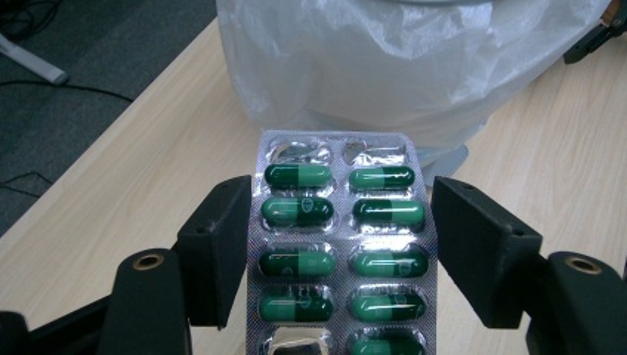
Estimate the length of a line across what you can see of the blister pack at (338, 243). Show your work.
Actual span ≈ 4.8 cm
Opposite edges: (249, 242), (437, 245)
Apparent span = √((437 - 249)² + (245 - 242)²) = 188 px
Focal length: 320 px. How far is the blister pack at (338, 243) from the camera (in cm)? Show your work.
Distance = focal length · actual span / apparent span = 320 · 4.8 / 188 = 8.2 cm
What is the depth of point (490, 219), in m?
0.071
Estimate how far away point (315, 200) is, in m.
0.081
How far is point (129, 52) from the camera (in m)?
1.489
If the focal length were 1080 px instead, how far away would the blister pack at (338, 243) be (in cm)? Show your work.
Distance = focal length · actual span / apparent span = 1080 · 4.8 / 188 = 27.6 cm
